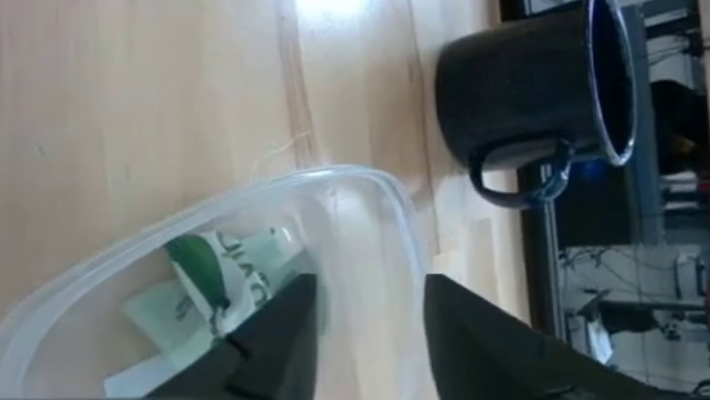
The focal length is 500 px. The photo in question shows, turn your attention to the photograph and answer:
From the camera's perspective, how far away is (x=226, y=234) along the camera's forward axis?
18.0 centimetres

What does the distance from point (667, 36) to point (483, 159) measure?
106.08 inches

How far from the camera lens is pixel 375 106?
10.14 inches

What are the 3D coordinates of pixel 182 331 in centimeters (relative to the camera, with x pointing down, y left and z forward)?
(4.3, 5.7, 16.1)

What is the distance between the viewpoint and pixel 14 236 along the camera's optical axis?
5.02 inches

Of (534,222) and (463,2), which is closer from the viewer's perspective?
(463,2)

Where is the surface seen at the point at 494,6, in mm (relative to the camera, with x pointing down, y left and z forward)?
(-145, -104, 385)

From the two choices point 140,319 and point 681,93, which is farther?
point 681,93

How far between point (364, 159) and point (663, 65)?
2.723 metres

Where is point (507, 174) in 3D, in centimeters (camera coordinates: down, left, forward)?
(-1.8, -10.7, 35.9)

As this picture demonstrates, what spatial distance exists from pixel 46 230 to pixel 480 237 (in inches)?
10.58

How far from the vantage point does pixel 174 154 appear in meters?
0.166

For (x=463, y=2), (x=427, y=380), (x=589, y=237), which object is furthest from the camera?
(x=589, y=237)

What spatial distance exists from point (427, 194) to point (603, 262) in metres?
2.858

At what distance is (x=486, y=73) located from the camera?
28.7 cm

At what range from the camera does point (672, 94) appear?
240.2 centimetres

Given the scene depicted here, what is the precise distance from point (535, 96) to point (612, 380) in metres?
0.228

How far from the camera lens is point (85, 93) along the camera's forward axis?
14.5cm

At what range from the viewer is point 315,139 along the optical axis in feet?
0.726

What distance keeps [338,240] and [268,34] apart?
9.3cm

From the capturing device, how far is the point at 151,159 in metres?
0.160

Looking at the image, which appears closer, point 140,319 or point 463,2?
point 140,319

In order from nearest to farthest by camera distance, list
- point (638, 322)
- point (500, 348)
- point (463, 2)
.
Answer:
point (500, 348), point (463, 2), point (638, 322)
